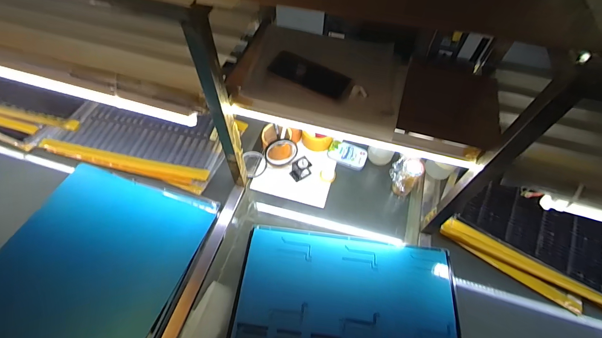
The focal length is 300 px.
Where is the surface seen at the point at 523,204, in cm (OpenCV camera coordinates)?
(60.0, 9.7, 79.7)

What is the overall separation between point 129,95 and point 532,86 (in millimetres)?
776

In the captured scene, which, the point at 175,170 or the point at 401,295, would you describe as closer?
the point at 401,295

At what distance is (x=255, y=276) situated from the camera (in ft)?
2.340

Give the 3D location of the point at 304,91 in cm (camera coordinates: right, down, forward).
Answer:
(0.8, -15.5, 59.2)

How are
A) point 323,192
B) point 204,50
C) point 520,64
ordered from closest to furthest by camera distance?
point 204,50, point 520,64, point 323,192

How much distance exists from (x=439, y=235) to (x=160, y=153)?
0.841 meters

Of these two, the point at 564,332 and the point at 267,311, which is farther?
the point at 564,332

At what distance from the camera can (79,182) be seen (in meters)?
0.838

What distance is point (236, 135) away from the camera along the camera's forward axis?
26.56 inches

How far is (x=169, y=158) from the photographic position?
0.900m

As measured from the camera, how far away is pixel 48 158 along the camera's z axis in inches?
49.64

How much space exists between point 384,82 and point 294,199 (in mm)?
392

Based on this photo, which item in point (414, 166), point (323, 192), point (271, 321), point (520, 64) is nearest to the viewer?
point (520, 64)

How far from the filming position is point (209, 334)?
2.142 feet

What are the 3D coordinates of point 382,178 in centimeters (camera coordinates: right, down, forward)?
(25.6, 2.9, 92.4)

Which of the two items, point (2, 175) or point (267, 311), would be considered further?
point (2, 175)

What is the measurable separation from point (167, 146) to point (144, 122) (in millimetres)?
137

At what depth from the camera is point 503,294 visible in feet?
3.308

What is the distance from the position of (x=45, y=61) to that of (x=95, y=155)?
28.6 cm

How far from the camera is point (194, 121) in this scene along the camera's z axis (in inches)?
24.13

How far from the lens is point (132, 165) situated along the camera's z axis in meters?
0.879

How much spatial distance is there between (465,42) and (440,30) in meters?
0.201
